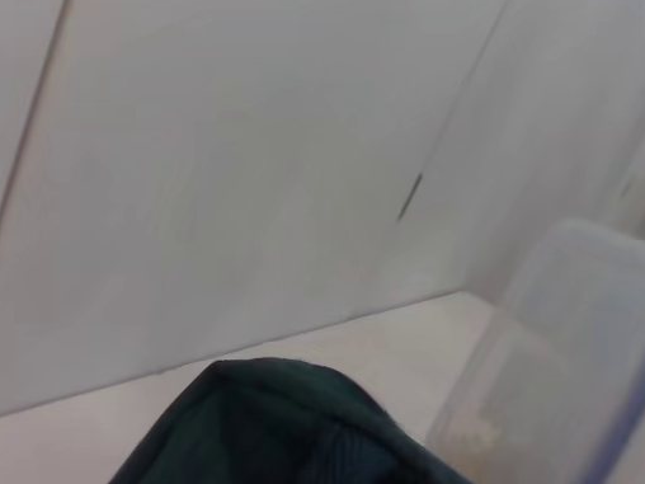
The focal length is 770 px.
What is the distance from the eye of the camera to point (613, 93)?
3.026 ft

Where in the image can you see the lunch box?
(596, 346)

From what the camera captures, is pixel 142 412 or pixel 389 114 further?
pixel 389 114

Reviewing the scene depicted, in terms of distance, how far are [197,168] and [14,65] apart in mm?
132

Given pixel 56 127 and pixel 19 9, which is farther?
pixel 56 127

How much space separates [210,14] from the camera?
355 millimetres

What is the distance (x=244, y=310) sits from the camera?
0.534 metres

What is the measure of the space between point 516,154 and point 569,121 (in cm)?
11.4

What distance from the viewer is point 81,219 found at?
1.190 feet

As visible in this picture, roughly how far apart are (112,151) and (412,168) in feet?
1.019

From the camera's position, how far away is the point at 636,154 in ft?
3.935

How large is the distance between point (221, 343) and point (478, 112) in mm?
294

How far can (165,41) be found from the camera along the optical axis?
0.342 metres

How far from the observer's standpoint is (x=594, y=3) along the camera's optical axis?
28.34 inches

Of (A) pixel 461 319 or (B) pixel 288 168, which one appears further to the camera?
(A) pixel 461 319

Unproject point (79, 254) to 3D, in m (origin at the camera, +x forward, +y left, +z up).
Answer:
(0.376, 0.119, -0.006)

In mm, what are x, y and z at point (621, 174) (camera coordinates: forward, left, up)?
(1196, -452, 103)

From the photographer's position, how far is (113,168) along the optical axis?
0.361 meters
